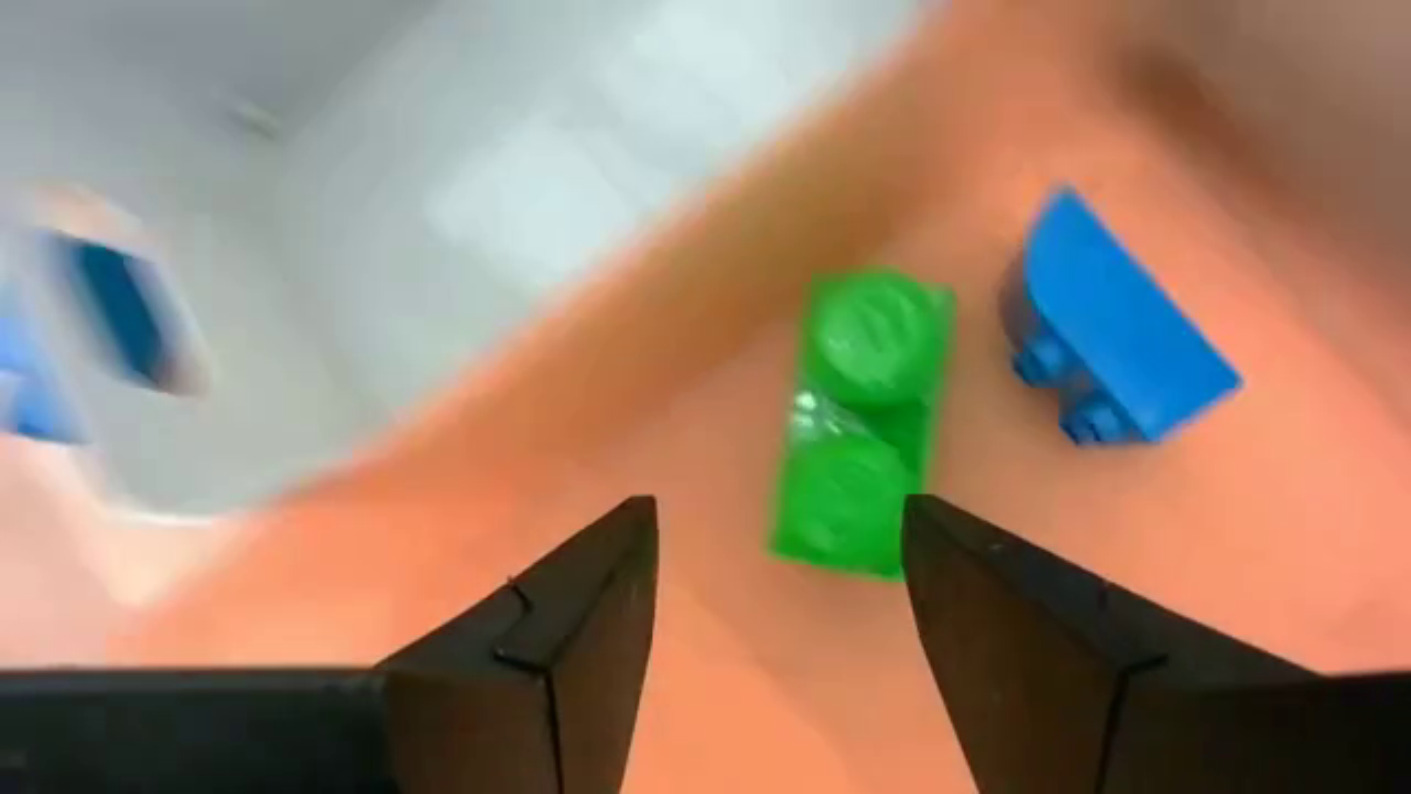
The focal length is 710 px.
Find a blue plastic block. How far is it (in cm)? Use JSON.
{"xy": [1110, 345], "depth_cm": 13.1}
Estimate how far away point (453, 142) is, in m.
0.206
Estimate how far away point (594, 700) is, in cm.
7.0
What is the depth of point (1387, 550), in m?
0.143
